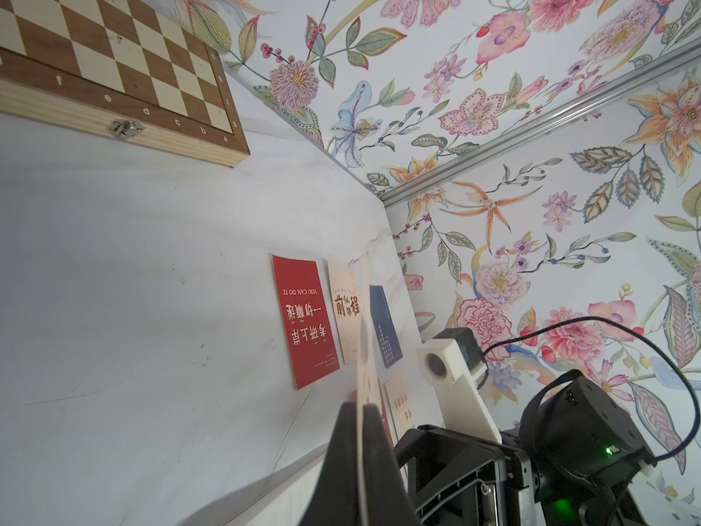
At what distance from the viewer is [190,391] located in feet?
0.749

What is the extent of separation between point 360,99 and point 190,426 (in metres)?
0.554

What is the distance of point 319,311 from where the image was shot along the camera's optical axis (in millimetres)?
402

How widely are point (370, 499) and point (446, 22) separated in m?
0.598

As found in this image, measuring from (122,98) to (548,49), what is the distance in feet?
2.313

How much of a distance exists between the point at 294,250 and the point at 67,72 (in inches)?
9.84

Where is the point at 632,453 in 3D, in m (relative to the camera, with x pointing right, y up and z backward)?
(0.209, -0.132, -0.208)

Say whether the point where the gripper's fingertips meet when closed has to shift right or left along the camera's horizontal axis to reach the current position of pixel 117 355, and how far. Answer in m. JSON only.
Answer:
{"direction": "left", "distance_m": 0.153}

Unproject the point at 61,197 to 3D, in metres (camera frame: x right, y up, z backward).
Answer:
(-0.183, 0.039, -0.198)

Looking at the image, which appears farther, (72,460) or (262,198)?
(262,198)

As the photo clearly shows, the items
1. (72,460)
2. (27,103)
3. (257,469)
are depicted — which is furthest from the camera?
(257,469)

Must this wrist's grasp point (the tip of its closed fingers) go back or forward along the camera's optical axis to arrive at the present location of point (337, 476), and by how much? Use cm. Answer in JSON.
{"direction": "back", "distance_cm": 2.9}

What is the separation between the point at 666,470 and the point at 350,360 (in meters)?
0.691

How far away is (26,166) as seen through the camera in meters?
0.189

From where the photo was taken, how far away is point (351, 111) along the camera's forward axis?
59.6cm

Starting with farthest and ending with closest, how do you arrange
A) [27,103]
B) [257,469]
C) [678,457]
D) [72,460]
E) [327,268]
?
1. [678,457]
2. [327,268]
3. [257,469]
4. [27,103]
5. [72,460]

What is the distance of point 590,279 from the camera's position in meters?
0.654

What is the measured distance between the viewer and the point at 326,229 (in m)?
0.499

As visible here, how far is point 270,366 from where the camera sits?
302 millimetres

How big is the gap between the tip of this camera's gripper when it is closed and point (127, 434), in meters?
0.175

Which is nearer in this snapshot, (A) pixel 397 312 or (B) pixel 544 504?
(B) pixel 544 504

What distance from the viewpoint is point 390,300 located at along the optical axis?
0.654 m

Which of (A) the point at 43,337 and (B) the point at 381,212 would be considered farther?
(B) the point at 381,212

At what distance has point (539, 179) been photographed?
733 millimetres

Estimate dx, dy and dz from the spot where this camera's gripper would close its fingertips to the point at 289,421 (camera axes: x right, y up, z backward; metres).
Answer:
(-0.066, -0.098, -0.202)

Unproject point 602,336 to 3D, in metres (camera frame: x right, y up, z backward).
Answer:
(0.566, -0.155, -0.631)

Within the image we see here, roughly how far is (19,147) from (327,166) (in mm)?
437
